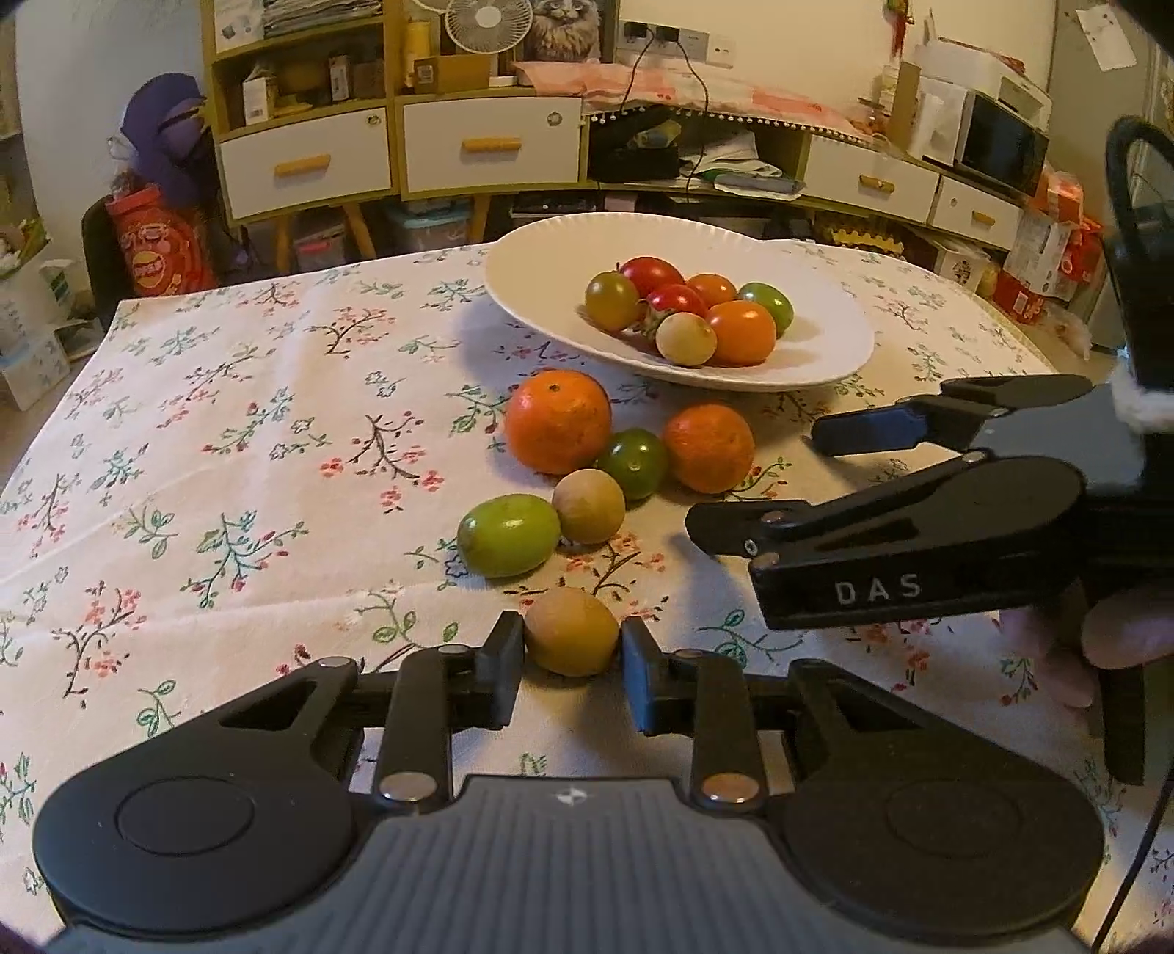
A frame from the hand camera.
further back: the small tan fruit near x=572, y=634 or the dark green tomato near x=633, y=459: dark green tomato
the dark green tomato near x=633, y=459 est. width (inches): 1.0
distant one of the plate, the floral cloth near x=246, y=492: plate
